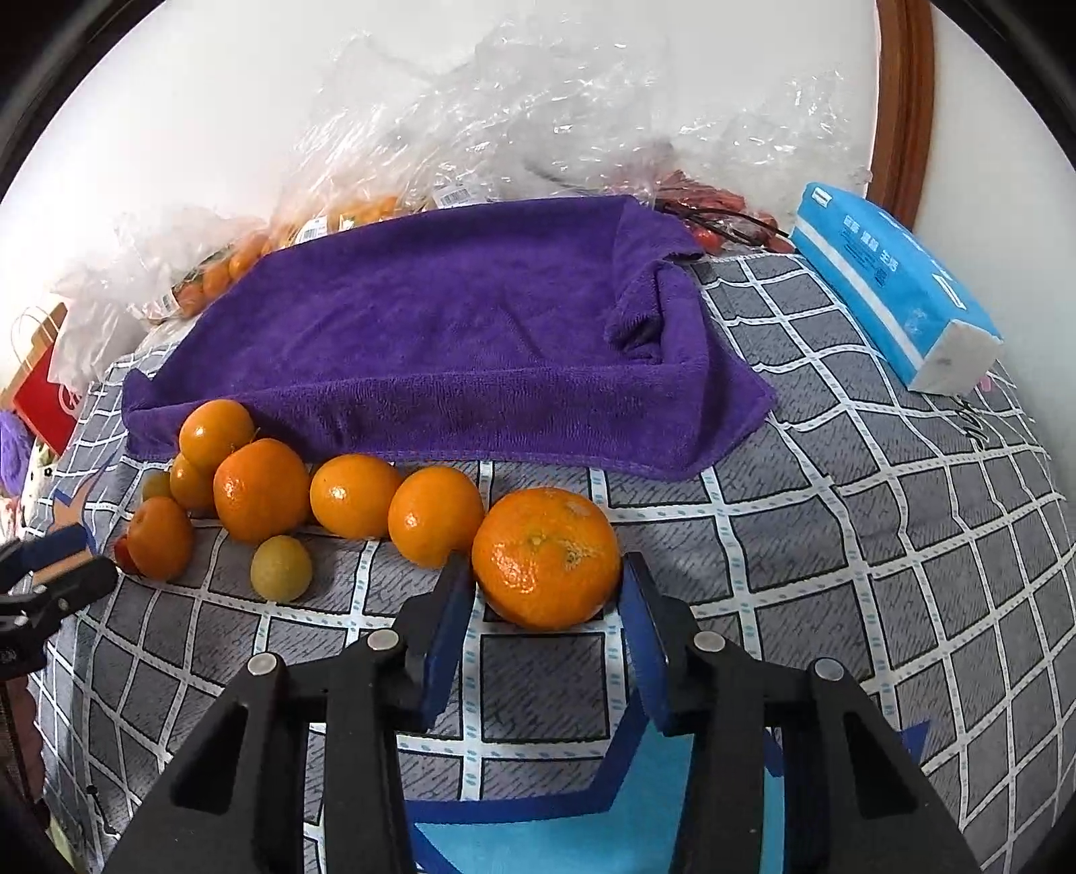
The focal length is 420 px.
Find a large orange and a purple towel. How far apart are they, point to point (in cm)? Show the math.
Large orange: at (547, 550), depth ≈ 10.1 cm
Purple towel: at (528, 329), depth ≈ 20.9 cm
Gap across the image ≈ 9.0 cm
Depth gap = 20.9 - 10.1 = 10.8 cm
Straight-line distance = sqrt(gap across the image^2 + depth gap^2) = sqrt(9.0^2 + 10.8^2) = 14.1 cm
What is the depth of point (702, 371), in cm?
13.4
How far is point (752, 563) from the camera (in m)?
0.12
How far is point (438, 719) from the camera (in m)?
0.10
